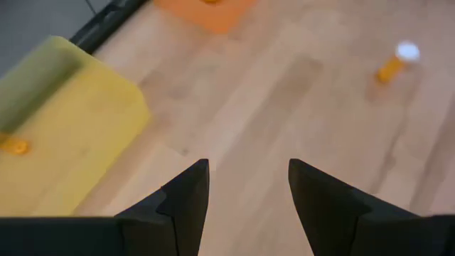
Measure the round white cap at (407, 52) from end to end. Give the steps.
Real size: about 2.8 cm
Edges: (407, 41), (407, 61)
Size in pixels = 61 - 41 = 20 px
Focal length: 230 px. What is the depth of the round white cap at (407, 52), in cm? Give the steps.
Depth = focal length * real size / size in pixels = 230 * 2.8 / 20 = 32.2 cm
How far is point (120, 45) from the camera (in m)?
0.406
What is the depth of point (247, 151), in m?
0.328
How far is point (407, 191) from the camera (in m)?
0.298
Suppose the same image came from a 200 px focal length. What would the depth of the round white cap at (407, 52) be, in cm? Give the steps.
Depth = focal length * real size / size in pixels = 200 * 2.8 / 20 = 28.0 cm
